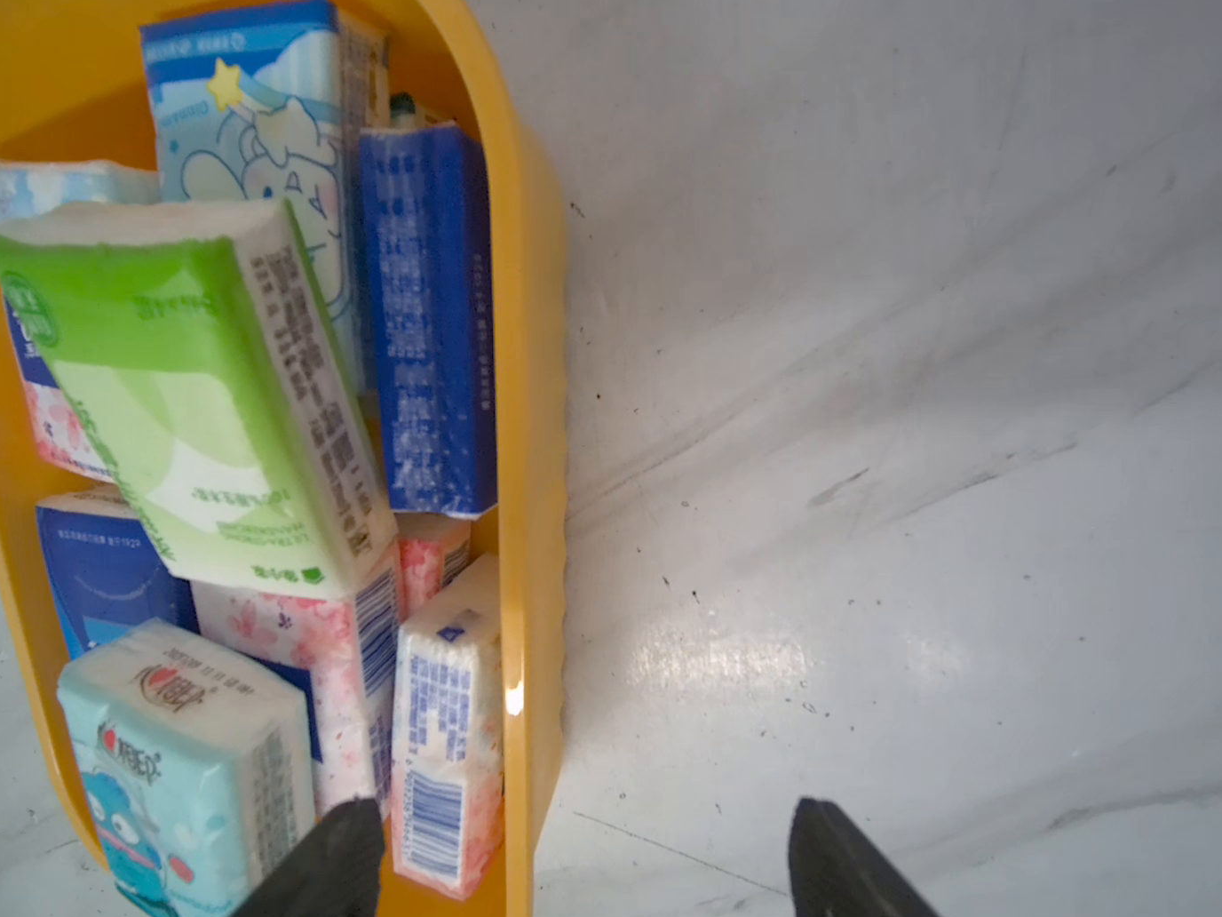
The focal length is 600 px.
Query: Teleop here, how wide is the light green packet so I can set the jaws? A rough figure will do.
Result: 2 inches
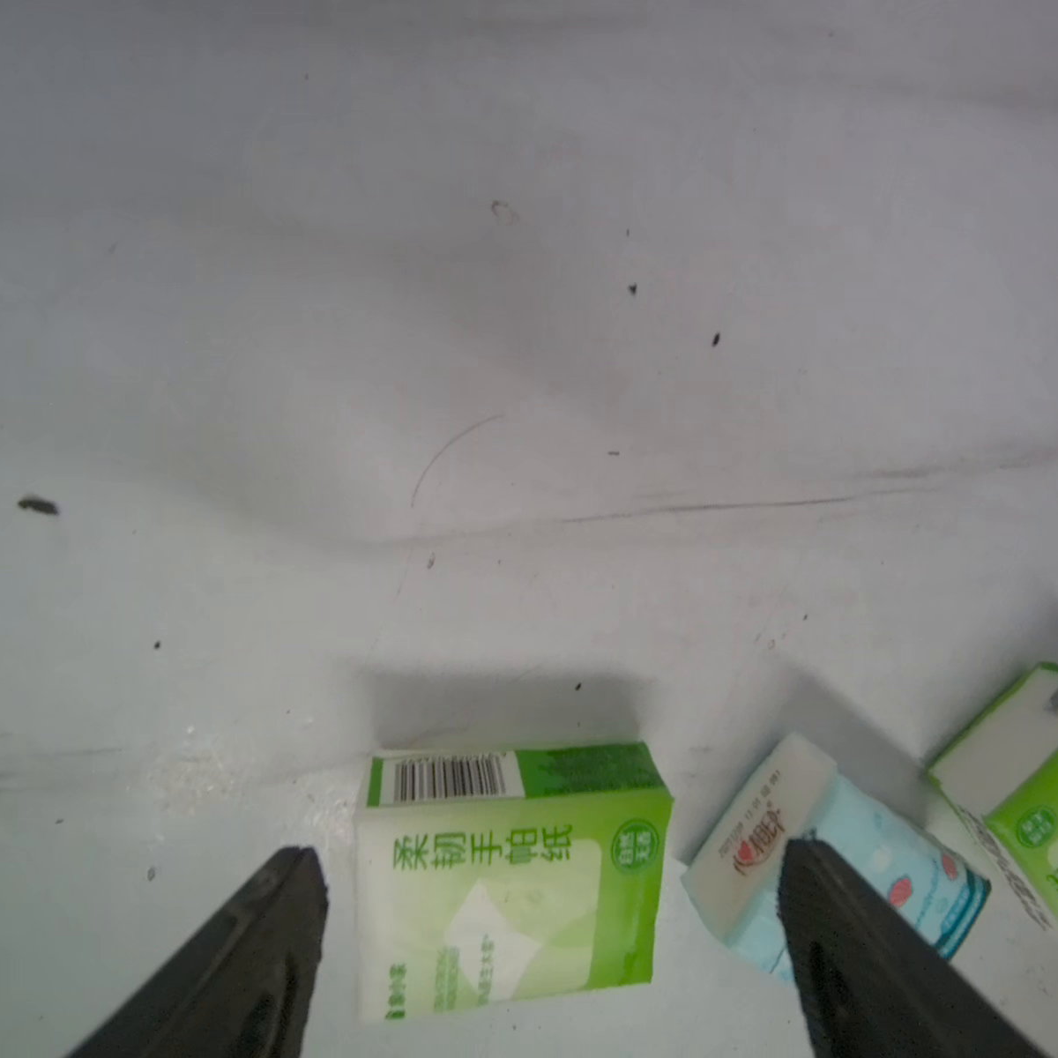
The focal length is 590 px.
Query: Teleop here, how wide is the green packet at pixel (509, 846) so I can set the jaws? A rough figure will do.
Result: 3 inches
